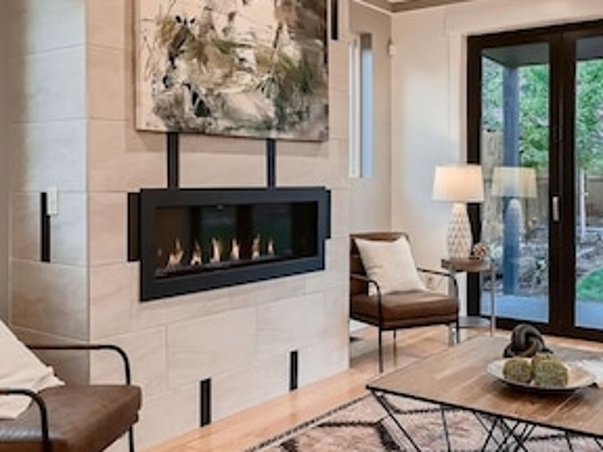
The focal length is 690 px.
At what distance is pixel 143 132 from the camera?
10.6 ft

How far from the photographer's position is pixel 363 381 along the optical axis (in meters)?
4.25

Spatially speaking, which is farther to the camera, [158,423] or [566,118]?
[566,118]

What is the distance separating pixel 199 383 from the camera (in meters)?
3.55

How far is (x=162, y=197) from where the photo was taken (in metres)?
3.30

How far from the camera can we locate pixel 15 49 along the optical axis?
10.7 feet

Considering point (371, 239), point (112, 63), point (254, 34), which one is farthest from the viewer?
point (371, 239)

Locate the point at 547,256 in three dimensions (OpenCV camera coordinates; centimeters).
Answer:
(199, 24, 549)

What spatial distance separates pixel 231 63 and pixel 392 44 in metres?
2.84

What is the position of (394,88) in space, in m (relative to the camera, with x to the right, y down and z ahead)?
(0.84, -1.24, 6.07)

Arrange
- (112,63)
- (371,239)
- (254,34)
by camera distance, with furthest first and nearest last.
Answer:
1. (371,239)
2. (254,34)
3. (112,63)

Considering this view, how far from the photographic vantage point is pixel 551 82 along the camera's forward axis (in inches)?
211

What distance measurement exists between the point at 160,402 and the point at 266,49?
1.92 meters

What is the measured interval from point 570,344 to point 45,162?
4.05 metres

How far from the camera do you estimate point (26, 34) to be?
126 inches

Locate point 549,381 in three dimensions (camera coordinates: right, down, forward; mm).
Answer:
(942, 587, 2604)

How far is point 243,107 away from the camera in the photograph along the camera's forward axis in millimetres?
3644

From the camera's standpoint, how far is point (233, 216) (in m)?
3.86

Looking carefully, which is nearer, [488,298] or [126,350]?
[126,350]

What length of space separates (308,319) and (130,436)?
156 cm

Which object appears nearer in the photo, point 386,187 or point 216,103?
point 216,103

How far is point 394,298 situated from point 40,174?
2.46 meters

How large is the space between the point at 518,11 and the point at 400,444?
12.0 feet
